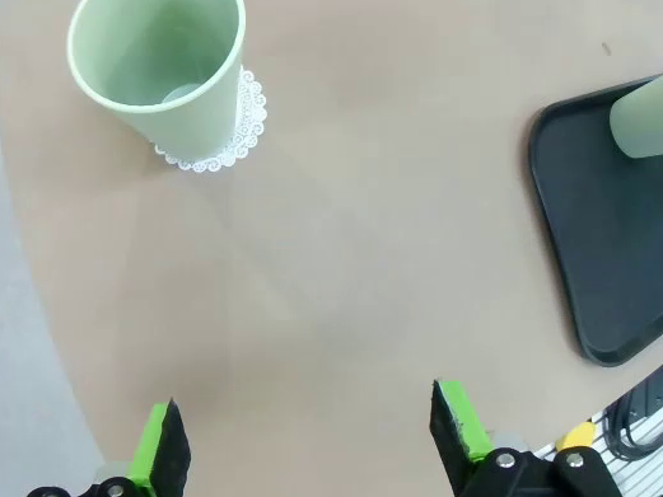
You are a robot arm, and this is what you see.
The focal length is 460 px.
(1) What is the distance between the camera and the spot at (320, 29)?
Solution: Depth: 14 in.
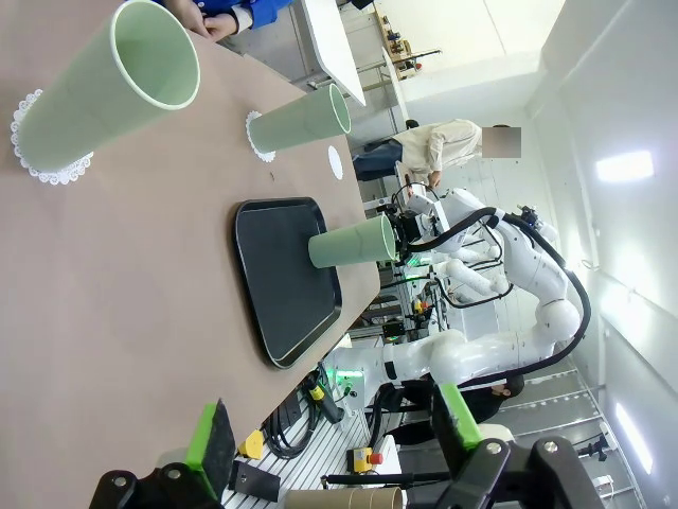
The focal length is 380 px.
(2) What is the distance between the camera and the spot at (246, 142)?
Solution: Depth: 24 in.
